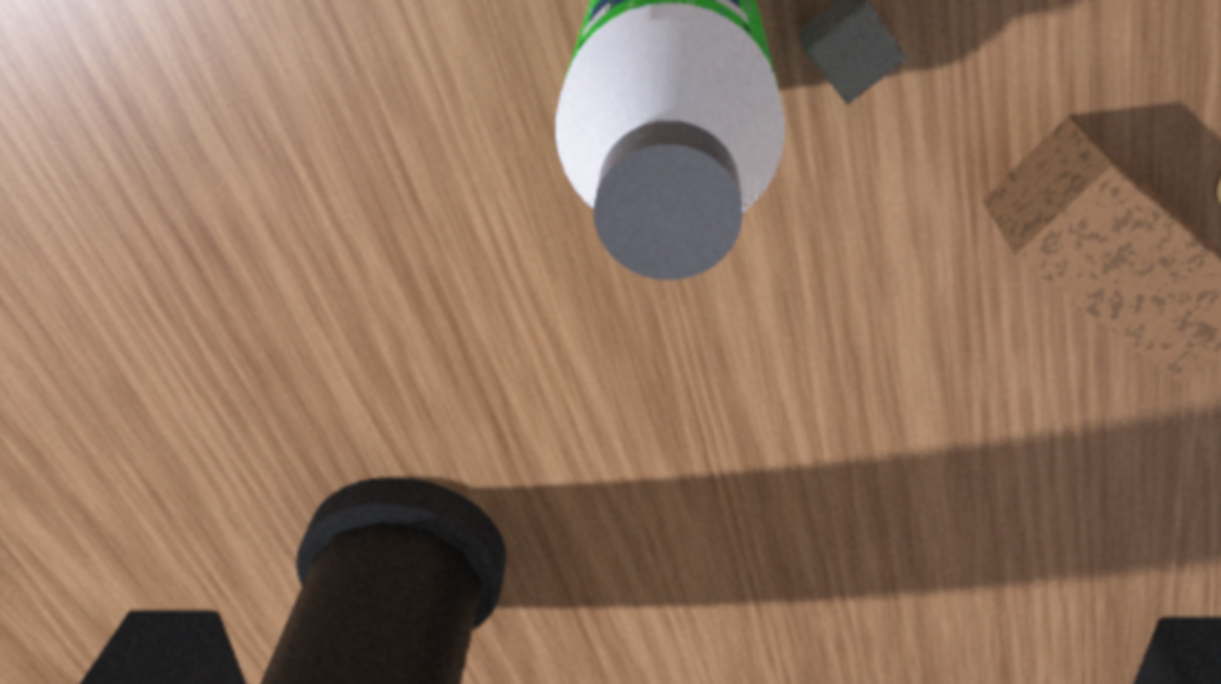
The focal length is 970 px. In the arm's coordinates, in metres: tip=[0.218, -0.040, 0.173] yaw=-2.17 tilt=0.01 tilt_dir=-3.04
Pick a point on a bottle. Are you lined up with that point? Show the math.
Bottle: at (670, 107)
Going straight down, the gripper lands at: (683, 218)
Gap right in the image: about -0.002 m
Gap up in the image: about 0.016 m
Image right, in the arm's axes = (cos(yaw), sin(yaw)) = (cos(-2.17), sin(-2.17)) = (-0.564, -0.826)
Image up, in the arm's axes = (-sin(yaw), cos(yaw)) = (0.826, -0.564)
Move = gap right * image right + gap up * image up = -0.002 * (-0.564, -0.826) + 0.016 * (0.826, -0.564) = (0.014, -0.007) m
New position = tip + move = (0.218, -0.040) + (0.014, -0.007) = (0.232, -0.047) m
Length of the move = sqrt(0.014^2 + (-0.007)^2) = 0.016 m
Lined up (within 0.02 m)? 0.016 < 0.02, so yes
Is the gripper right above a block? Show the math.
Block: at (852, 45)
Going straight down, the gripper lands at: (683, 218)
Gap right in the image: about 0.051 m
Gap up in the image: about 0.000 m
Image right, in the arm's axes = (cos(yaw), sin(yaw)) = (cos(-2.17), sin(-2.17)) = (-0.564, -0.826)
Image up, in the arm's axes = (-sin(yaw), cos(yaw)) = (0.826, -0.564)
Move = gap right * image right + gap up * image up = 0.051 * (-0.564, -0.826) + 0.000 * (0.826, -0.564) = (-0.029, -0.042) m
New position = tip + move = (0.218, -0.040) + (-0.029, -0.042) = (0.189, -0.082) m
Length of the move = sqrt((-0.029)^2 + (-0.042)^2) = 0.051 m
Lined up (within 0.02 m)? 0.051 >= 0.02, so no
